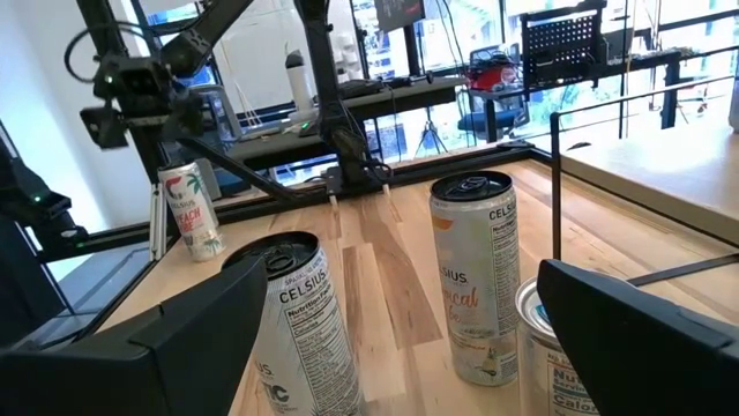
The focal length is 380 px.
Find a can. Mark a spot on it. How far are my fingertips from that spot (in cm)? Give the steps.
Where the fingertips would meet: at (413, 271), depth ~ 10.9 cm
Can: at (473, 195), depth ~ 23.4 cm
Forward = object depth - fingertip depth = 23.4 - 10.9 = 12.5 cm
Right of the fingertips ~ 5.0 cm
Down from the fingertips ~ -2.6 cm
Distance = sqrt(forward**2 + right**2 + down**2) = sqrt(12.5**2 + 5.0**2 + (-2.6)**2) = 13.7 cm
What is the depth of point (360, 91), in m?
1.24
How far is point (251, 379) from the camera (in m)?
0.34
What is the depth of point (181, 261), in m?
0.62
